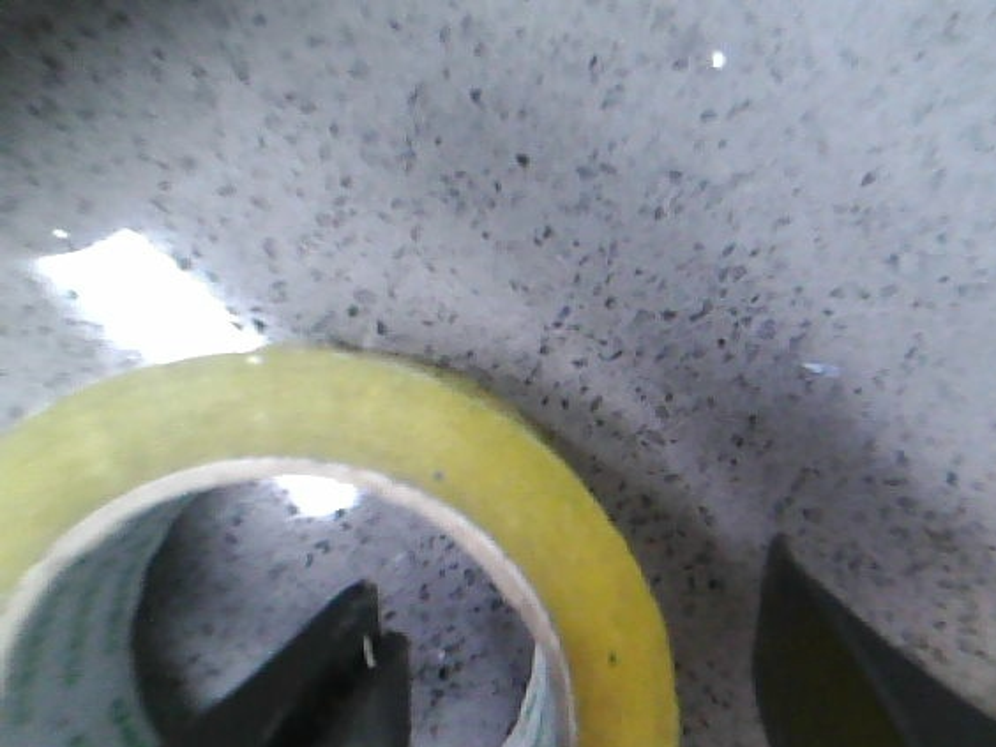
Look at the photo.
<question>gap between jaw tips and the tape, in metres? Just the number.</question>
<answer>0.067</answer>
